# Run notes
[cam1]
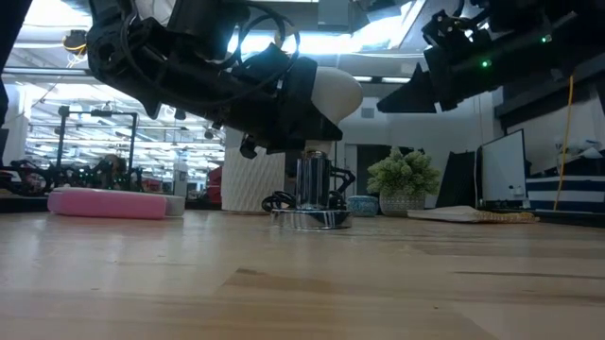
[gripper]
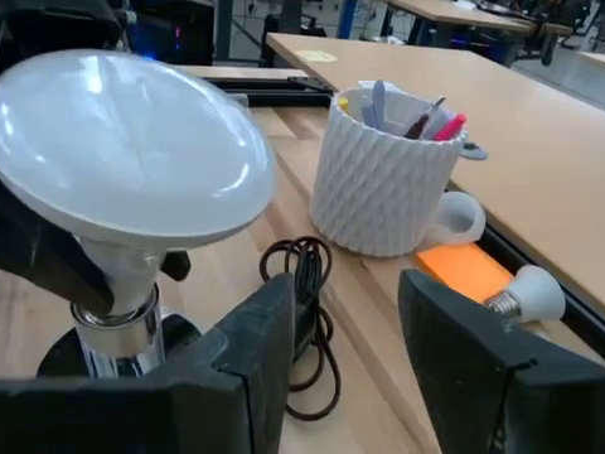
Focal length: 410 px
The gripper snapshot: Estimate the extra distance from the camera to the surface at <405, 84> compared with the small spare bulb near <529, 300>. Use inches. Depth difference is 22.6 in.
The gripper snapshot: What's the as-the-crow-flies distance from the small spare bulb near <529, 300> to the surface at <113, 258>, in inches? Close to 12.3 in.
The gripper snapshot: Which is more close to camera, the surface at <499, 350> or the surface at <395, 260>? The surface at <499, 350> is closer.
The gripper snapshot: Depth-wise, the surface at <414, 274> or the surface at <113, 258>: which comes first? The surface at <414, 274>.
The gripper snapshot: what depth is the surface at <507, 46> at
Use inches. Roughly 112.3 in.
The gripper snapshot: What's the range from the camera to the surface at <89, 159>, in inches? Around 4.6 in.
